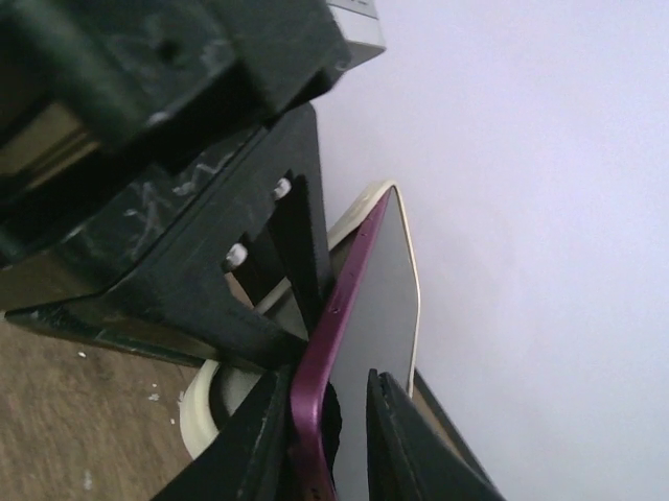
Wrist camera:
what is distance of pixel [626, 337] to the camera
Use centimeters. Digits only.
34.2
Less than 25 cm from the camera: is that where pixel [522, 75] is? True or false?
False
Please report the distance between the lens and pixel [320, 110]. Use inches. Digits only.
21.1
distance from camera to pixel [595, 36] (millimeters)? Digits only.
329
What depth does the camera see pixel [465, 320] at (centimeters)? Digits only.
43.8
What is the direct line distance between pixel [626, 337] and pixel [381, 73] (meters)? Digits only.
0.360
